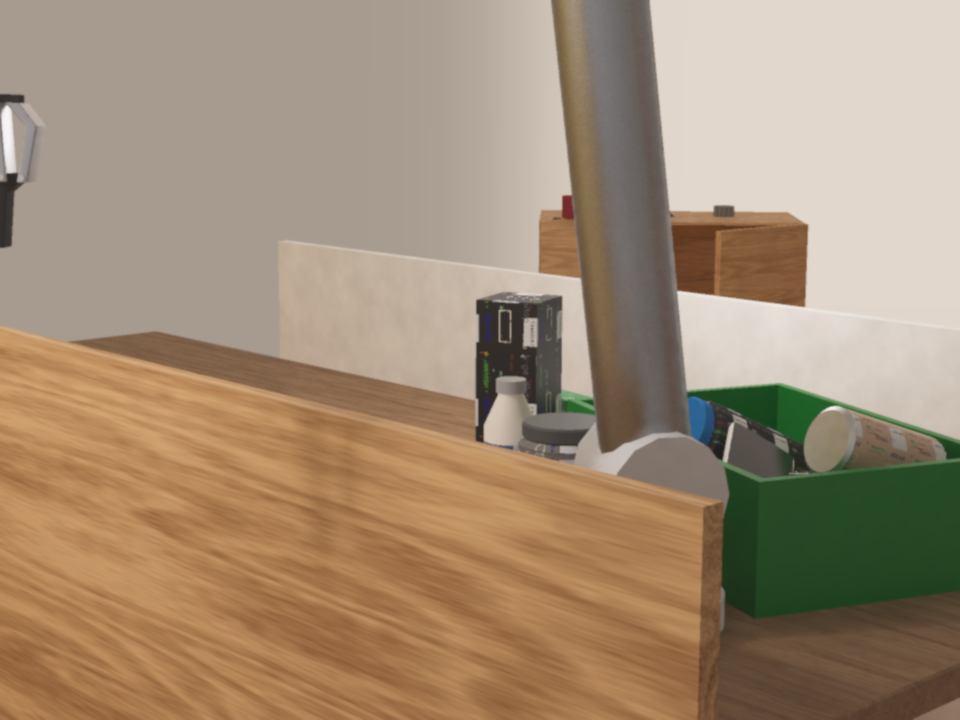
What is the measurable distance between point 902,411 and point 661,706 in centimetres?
115.4

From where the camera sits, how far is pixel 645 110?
50.85 inches

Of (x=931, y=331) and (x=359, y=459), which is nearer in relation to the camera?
(x=359, y=459)

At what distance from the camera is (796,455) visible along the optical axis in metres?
1.72

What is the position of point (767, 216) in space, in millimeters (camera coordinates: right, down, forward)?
(633, -316, 3673)

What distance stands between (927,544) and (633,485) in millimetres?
480

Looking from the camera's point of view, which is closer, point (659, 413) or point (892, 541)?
point (659, 413)

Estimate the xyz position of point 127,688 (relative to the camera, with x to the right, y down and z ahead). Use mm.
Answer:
(-343, 319, 1623)

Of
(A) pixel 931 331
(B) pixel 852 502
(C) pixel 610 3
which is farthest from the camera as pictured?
(A) pixel 931 331

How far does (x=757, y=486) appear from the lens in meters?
1.40

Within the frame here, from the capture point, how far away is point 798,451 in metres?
1.73

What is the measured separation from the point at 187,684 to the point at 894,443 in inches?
26.83

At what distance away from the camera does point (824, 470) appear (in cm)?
149.3

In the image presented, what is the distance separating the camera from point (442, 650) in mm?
1260

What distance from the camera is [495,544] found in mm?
1202

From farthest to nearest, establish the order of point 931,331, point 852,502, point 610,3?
point 931,331 > point 852,502 > point 610,3

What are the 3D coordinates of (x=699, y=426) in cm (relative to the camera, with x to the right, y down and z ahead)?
(22.0, 6.7, 167.2)

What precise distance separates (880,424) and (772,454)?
164mm

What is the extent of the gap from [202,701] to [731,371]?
3.529ft

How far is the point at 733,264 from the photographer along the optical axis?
336.3cm

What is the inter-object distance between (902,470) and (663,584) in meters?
0.45

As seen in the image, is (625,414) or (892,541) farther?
(892,541)

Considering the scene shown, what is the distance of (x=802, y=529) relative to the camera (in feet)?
4.67
